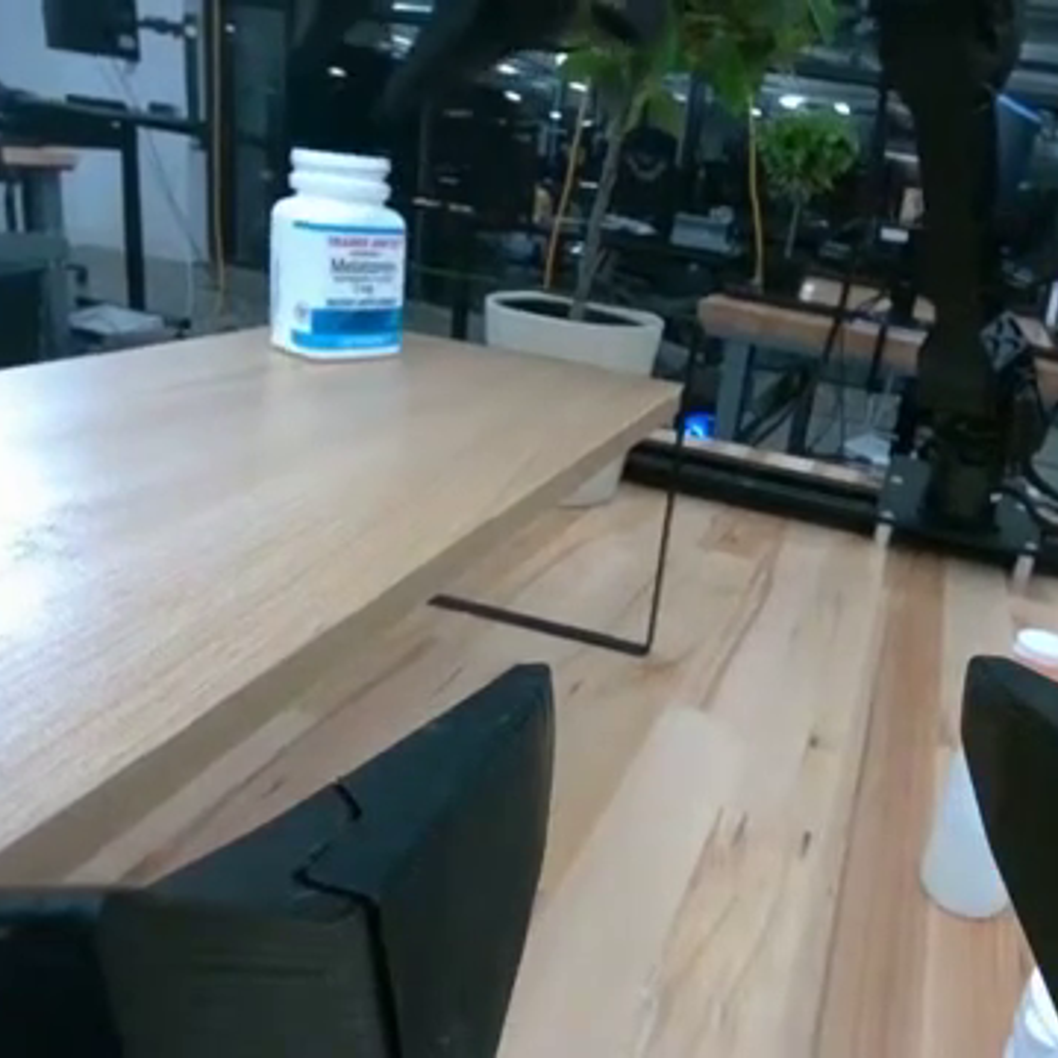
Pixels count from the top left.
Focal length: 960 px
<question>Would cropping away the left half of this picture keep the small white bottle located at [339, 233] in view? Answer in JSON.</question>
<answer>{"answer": "no"}</answer>
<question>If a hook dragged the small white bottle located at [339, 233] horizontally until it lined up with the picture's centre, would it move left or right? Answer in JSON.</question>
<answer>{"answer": "right"}</answer>
